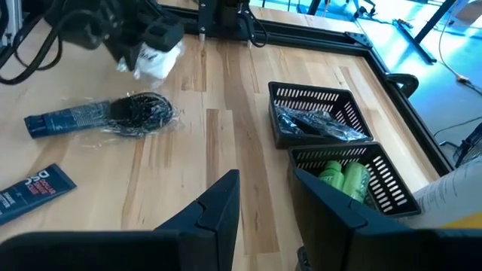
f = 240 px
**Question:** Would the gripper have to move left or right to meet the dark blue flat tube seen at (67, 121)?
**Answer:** Left

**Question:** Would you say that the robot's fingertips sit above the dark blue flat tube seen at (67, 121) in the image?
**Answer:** No

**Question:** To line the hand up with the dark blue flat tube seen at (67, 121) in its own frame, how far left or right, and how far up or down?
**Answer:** Left 24.8 cm; down 3.8 cm

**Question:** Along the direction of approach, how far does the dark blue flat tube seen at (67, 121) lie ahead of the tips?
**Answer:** 21.0 cm

